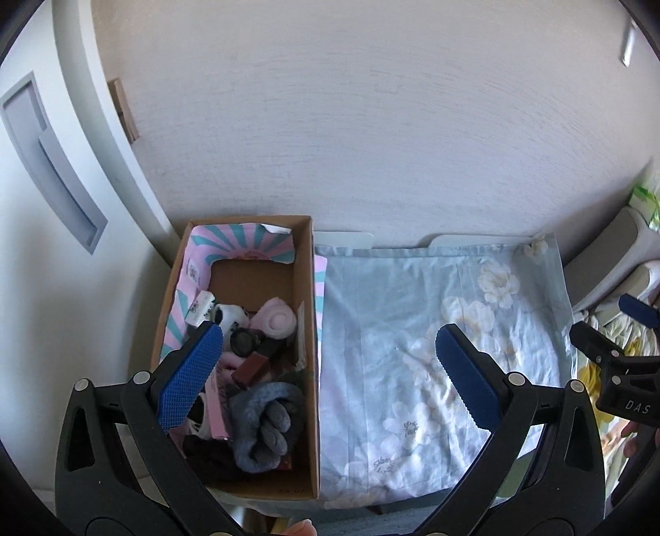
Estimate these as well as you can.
Distance of the pale pink rolled cloth near <274, 318> from the lens? In centimeters, please.
=> Somewhere near 31.2 cm.
Tell me the distance from the viewpoint to the small dark red-brown block near <252, 369>. In centimeters, please.
=> Around 25.1 cm.
So which is further, the black round-faced watch near <243, 342> or the plain off-white wall near <371, 124>?
=> The black round-faced watch is the more distant one.
Identify whichever of pixel <424, 308> and pixel <248, 328> lies farther from the camera.
=> Pixel <424, 308> lies farther out.
In three-dimensional space, how far apart are the small dark red-brown block near <252, 369> and the plain off-white wall near <371, 124>? In centimeters, please.
=> Looks like 29.2 cm.
Can you tell how much farther the camera is from pixel <428, 293> than from pixel <157, 357>? In centimeters, please.
=> Something like 17.9 cm.
How far is it from the black round-faced watch near <243, 342> over to the pale pink rolled cloth near <274, 318>? In centimeters, please.
=> It's about 5.2 cm.
what depth is pixel <300, 186> at
In centimeters, please.
=> Roughly 30.9 cm.
